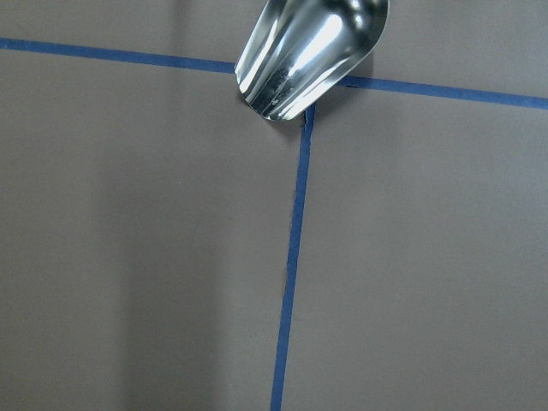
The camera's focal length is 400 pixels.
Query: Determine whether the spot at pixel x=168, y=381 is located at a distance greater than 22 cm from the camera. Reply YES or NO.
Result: YES.
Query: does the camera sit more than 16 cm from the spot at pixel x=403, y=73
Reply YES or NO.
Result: YES.
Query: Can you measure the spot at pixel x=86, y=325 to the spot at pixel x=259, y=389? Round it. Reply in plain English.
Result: ~17 cm
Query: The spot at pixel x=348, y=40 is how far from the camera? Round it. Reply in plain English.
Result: It's roughly 34 cm from the lens.
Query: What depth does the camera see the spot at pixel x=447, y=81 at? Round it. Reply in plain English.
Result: 36 cm.
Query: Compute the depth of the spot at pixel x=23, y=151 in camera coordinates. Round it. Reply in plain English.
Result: Estimated at 37 cm.
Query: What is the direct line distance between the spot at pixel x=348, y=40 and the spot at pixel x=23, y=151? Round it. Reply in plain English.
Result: Estimated: 31 cm.
